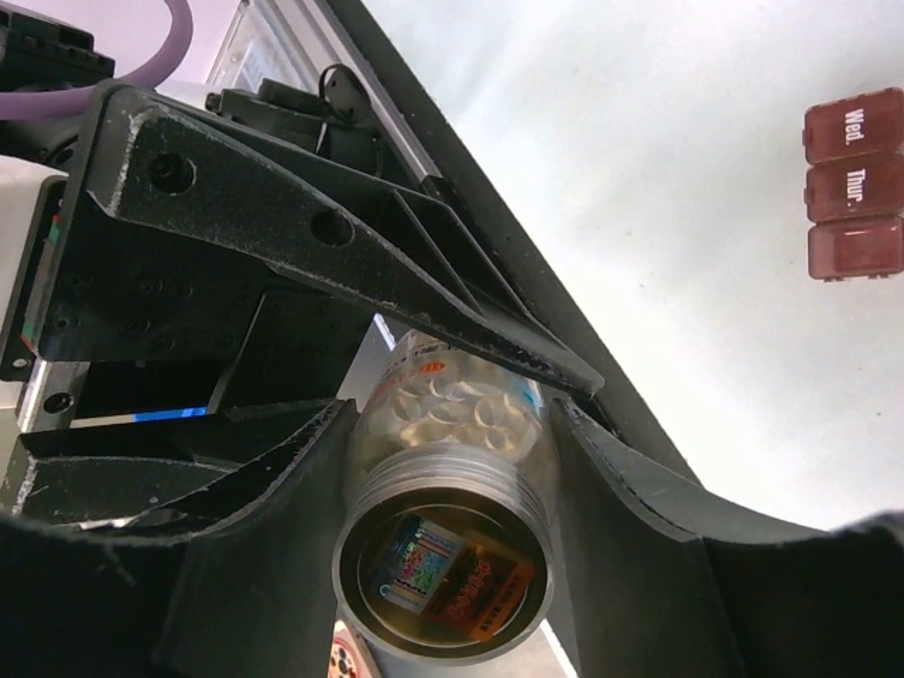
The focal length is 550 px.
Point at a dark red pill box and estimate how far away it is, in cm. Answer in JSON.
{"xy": [865, 123], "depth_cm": 25.5}
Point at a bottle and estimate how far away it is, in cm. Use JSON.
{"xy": [444, 554], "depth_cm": 9.9}
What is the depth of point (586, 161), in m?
0.373
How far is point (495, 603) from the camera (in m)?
0.100
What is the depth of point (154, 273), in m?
0.125
